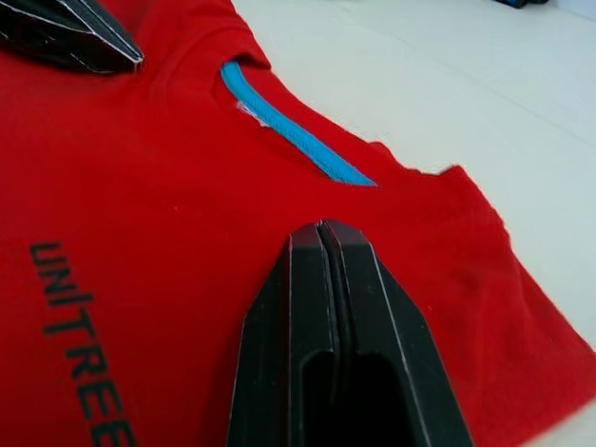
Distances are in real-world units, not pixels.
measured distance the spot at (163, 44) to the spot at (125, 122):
5.4 centimetres
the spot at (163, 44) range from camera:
16.2 centimetres
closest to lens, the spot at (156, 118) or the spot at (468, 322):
the spot at (468, 322)
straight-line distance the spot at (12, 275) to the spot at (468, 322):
10.5 centimetres
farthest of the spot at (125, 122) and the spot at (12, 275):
the spot at (125, 122)
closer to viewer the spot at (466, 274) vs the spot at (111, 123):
the spot at (466, 274)
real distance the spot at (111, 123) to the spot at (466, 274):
12.2 centimetres
